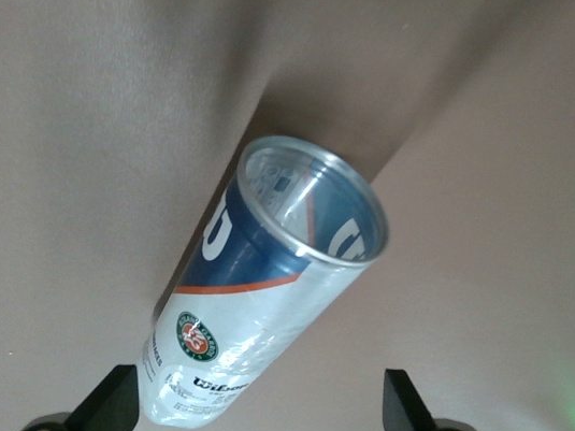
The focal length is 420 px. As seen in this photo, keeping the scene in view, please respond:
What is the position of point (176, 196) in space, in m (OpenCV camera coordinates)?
(-0.061, -0.011, 0.230)

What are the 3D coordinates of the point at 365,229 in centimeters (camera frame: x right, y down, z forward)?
(3.6, 0.7, 19.2)

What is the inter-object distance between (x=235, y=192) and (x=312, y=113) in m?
0.058

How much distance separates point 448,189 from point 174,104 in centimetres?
15.3

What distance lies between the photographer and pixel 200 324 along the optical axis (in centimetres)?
20.4

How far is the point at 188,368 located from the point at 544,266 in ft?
0.805

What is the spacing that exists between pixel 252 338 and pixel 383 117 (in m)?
0.123

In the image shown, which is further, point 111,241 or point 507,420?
point 507,420

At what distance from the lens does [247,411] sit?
431 millimetres

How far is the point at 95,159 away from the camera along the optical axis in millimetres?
211

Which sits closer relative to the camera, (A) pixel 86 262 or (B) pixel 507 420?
(A) pixel 86 262

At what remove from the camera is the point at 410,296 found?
303mm

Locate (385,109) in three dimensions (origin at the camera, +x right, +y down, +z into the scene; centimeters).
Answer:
(4.6, -5.0, 19.9)

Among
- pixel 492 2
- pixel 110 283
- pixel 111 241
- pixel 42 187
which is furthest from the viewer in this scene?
pixel 110 283

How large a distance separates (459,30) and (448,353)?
284 millimetres

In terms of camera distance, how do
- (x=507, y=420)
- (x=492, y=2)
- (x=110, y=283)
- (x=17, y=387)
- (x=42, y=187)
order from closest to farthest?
(x=492, y=2), (x=42, y=187), (x=110, y=283), (x=17, y=387), (x=507, y=420)

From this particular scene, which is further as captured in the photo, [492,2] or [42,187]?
[42,187]

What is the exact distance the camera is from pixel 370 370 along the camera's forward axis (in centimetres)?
37.9

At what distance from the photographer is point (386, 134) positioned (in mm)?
209

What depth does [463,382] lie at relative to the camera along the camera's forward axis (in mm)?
406

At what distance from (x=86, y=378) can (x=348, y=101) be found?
338 mm

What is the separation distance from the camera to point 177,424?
0.274 meters

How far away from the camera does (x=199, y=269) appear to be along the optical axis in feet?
0.647
